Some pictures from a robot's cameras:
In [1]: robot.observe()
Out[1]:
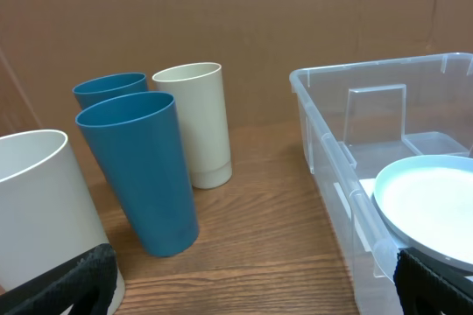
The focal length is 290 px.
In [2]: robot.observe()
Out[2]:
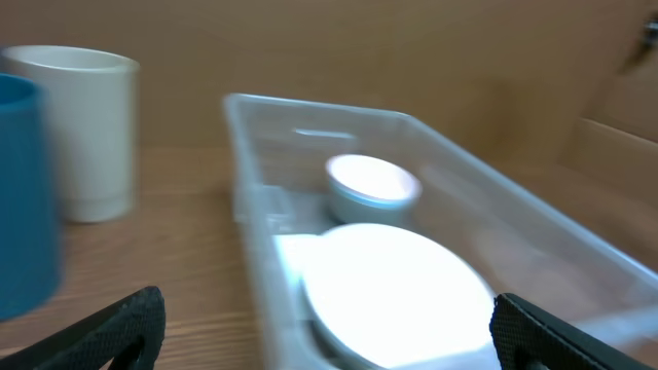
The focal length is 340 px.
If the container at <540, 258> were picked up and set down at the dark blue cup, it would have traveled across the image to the left.
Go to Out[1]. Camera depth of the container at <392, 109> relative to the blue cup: farther.
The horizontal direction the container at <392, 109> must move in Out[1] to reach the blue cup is left.
